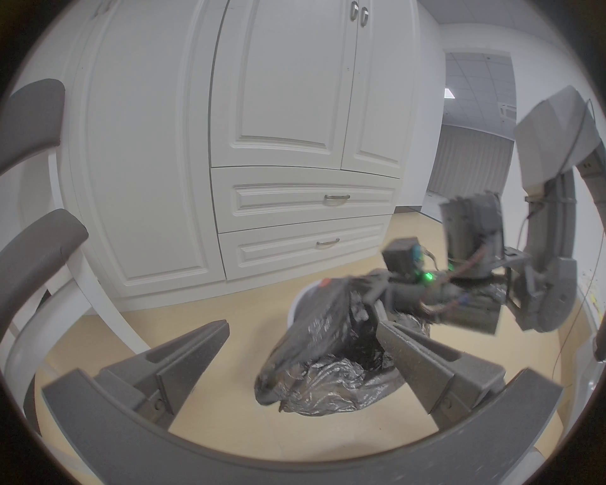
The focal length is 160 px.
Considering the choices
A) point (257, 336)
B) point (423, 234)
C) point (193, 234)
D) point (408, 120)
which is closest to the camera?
point (193, 234)

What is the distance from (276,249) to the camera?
560mm

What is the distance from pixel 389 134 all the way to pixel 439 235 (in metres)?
1.348

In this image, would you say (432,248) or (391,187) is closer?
(391,187)

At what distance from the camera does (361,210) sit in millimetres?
656

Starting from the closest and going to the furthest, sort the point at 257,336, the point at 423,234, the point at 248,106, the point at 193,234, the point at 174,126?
the point at 174,126 → the point at 248,106 → the point at 193,234 → the point at 257,336 → the point at 423,234

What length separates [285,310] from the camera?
0.552m

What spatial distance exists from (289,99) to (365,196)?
445mm

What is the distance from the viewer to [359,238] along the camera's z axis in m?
0.745

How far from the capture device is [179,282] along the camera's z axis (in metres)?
0.443

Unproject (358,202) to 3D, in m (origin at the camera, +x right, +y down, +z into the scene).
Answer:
(0.223, -0.161, 0.626)

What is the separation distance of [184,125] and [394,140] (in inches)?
28.64

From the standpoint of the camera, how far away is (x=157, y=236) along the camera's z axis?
35.5cm

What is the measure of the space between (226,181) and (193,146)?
118 mm

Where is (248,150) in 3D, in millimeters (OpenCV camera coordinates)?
(-136, -233, 368)

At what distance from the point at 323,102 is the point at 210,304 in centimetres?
74.9

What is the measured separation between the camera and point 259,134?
0.360m

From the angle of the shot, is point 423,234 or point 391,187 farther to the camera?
point 423,234

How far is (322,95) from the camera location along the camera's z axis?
366 mm

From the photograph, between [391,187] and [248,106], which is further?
[391,187]

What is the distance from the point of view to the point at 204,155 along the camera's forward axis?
1.069 ft

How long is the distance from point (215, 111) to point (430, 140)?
2357 mm

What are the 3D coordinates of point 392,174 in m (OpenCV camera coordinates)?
(0.403, -0.309, 0.643)
